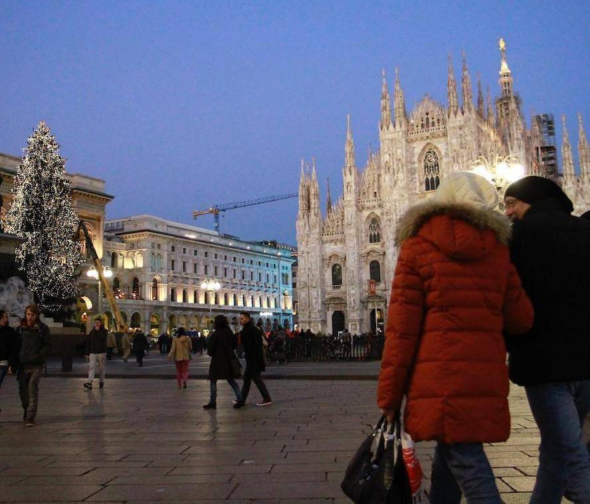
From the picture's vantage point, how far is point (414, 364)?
2.63 metres

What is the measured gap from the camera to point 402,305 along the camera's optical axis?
8.56ft

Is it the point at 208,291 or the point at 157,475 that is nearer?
the point at 157,475

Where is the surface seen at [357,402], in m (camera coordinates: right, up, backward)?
(1.00, -2.40, -9.76)

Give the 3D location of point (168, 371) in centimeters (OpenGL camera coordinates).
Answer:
(-398, -376, -1928)

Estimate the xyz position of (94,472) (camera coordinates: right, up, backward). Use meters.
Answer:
(-1.61, -1.77, -4.92)

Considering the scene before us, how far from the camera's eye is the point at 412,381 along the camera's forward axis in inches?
103

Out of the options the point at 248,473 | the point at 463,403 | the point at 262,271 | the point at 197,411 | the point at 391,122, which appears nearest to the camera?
the point at 463,403

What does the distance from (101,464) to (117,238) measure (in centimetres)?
5827

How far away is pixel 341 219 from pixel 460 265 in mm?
51645

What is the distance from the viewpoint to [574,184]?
48.2 metres

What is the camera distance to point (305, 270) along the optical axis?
177 feet

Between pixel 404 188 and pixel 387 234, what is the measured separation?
3.99 metres

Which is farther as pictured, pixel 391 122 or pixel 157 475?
pixel 391 122

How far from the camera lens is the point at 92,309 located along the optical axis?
47406 millimetres

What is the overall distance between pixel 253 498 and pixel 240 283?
69.0m

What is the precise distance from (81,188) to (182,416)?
4217cm

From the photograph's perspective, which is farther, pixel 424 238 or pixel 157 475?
pixel 157 475

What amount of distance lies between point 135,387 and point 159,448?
824cm

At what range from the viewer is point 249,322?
32.7ft

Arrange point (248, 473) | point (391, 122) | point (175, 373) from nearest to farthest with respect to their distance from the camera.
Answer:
point (248, 473), point (175, 373), point (391, 122)

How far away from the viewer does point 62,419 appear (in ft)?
27.5

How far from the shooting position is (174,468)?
5.03 m
